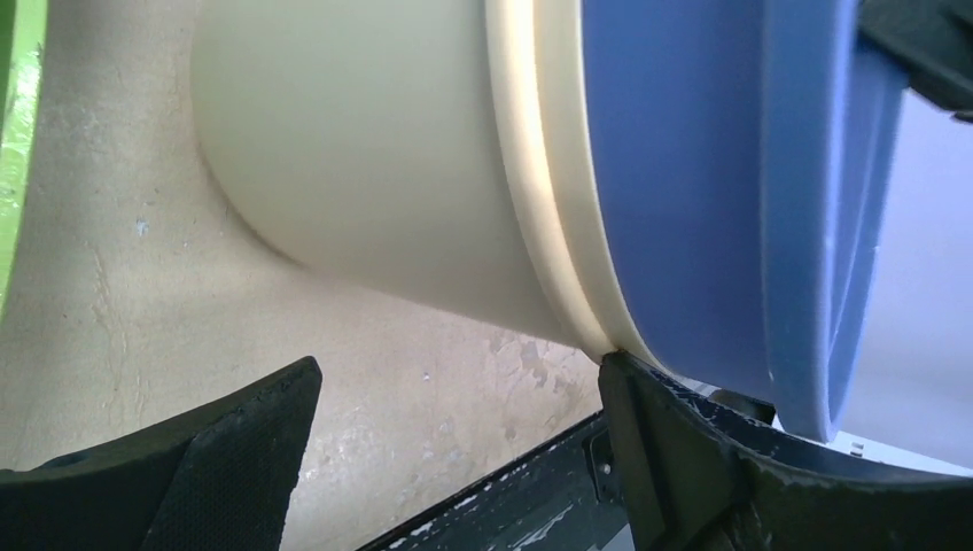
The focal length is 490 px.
Forward distance along the tool axis, fingertips to the bucket at (589, 171)? (Unit: m)
0.010

Are you pointing at the bucket at (589, 171) closely enough that the miss is under 0.032 metres?
no

